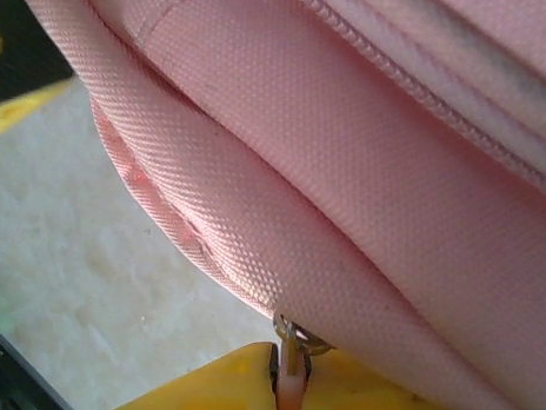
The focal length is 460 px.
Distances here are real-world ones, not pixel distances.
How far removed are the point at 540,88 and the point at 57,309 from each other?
29.5cm

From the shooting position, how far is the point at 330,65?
0.230 ft

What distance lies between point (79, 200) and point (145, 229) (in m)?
0.052

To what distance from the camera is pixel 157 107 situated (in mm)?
76

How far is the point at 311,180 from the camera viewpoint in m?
0.069

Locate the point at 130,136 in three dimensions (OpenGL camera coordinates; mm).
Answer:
(-24, 12, -78)

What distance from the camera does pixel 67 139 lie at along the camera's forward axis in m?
0.267

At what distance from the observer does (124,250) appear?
254 mm

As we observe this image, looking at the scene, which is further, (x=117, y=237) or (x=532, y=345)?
(x=117, y=237)

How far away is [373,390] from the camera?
0.236ft

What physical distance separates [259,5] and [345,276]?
1.74 inches

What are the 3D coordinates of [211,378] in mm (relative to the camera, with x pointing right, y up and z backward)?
(-10, -29, -77)

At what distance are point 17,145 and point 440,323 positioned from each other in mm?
295

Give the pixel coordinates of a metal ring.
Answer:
(297,334)

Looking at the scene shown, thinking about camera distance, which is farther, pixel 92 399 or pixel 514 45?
pixel 92 399

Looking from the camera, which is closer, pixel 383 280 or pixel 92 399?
pixel 383 280

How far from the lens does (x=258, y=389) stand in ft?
0.239

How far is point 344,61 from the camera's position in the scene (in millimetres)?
70
